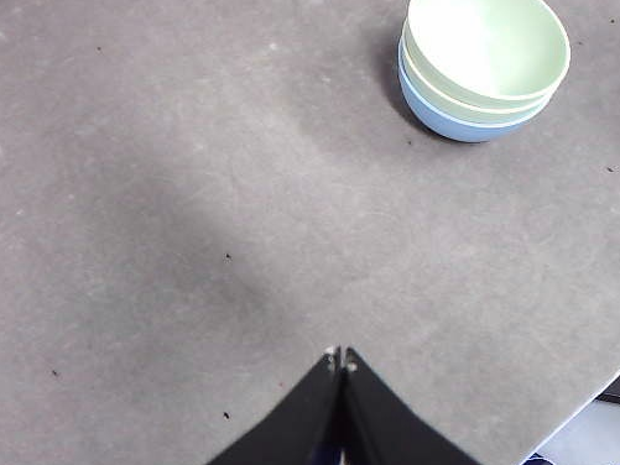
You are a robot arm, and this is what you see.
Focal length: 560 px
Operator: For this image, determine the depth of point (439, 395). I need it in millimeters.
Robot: 411
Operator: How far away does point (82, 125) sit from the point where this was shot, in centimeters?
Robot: 50.1
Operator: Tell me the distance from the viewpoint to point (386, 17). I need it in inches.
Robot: 22.7
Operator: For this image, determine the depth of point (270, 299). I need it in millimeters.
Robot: 438
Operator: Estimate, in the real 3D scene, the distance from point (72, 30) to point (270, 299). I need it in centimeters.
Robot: 32.5
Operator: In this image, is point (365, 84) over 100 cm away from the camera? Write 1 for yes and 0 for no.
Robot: 0
